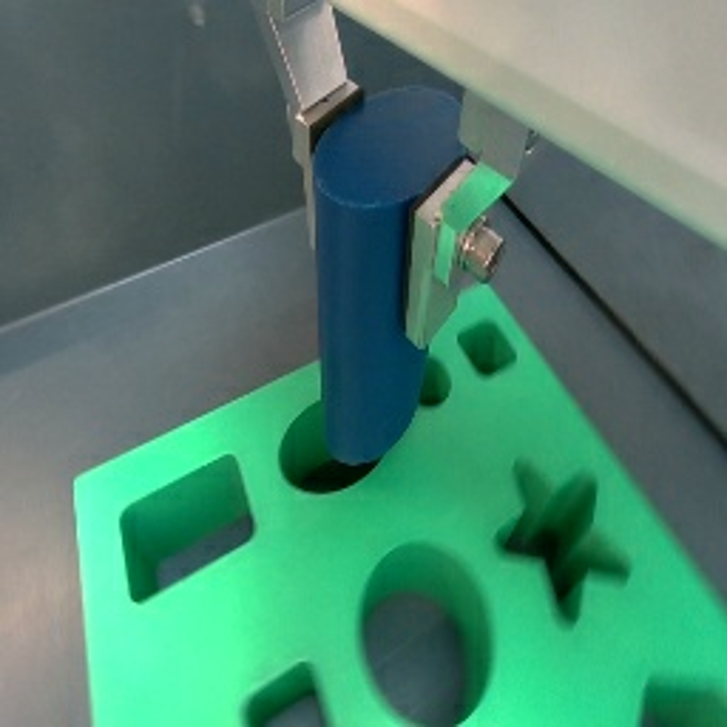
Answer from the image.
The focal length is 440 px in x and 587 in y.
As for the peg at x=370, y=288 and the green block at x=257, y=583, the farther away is the green block.
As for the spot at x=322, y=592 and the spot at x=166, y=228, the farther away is the spot at x=166, y=228.
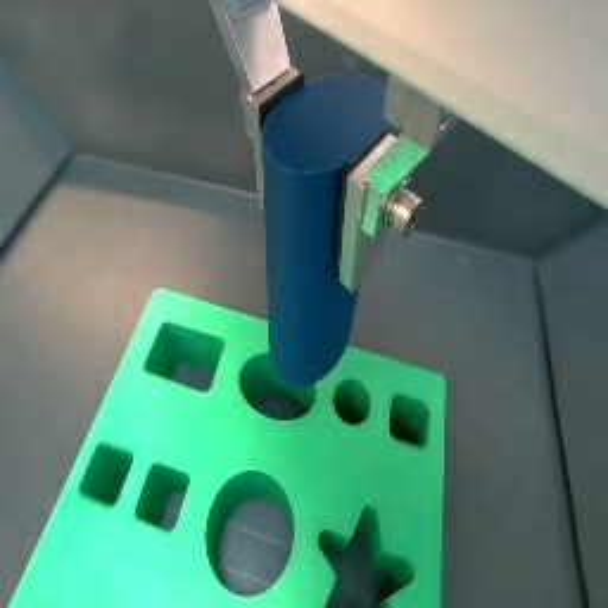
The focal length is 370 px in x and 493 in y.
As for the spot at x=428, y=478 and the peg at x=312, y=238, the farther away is the spot at x=428, y=478.
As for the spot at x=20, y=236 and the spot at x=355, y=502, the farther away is the spot at x=20, y=236.
